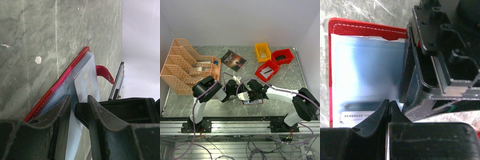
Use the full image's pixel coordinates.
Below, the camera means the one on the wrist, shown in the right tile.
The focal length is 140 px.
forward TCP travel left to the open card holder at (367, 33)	2.2 cm
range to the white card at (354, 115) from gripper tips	4.1 cm
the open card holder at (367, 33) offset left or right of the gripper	Left 1.9 cm
